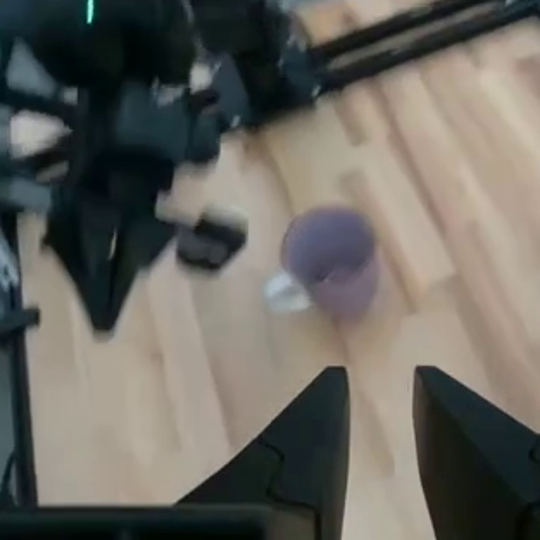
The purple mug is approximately 8.6 centimetres in width.
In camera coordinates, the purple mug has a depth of 53.4 centimetres.
